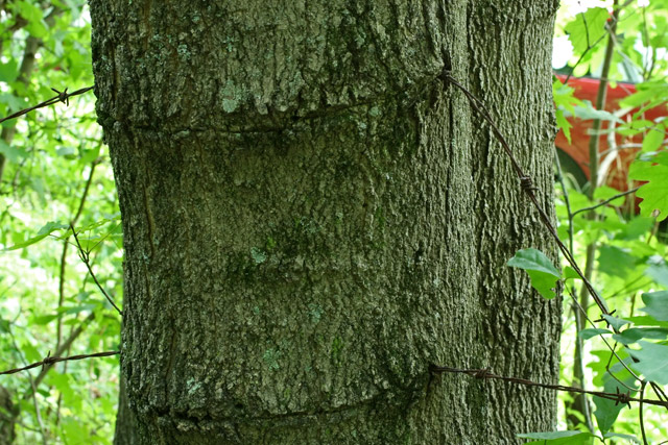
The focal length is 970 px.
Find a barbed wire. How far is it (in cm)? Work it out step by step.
Pixel: (525, 381)
Opposite edges: (429, 367), (667, 404)
Apparent size = √((667 − 429)² + (404 − 367)²) = 241 px
True size ≈ 22.7 cm
Distance from the camera = focal length × true size / apparent size = 970 × 22.7 / 241 = 91.4 cm
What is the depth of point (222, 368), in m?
0.87
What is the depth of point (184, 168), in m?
0.87
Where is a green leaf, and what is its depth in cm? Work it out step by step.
Pixel: (538, 270)
Opposite edges: (518, 250), (554, 295)
Apparent size = √((554 − 518)² + (295 − 250)²) = 58 px
True size ≈ 5.4 cm
Distance from the camera = focal length × true size / apparent size = 970 × 5.4 / 58 = 90.3 cm
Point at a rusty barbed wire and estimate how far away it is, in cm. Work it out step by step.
Pixel: (527, 188)
Opposite edges: (448, 71), (609, 315)
Apparent size = √((609 − 448)² + (315 − 71)²) = 292 px
True size ≈ 30.2 cm
Distance from the camera = focal length × true size / apparent size = 970 × 30.2 / 292 = 100.3 cm
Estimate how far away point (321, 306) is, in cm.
88.0
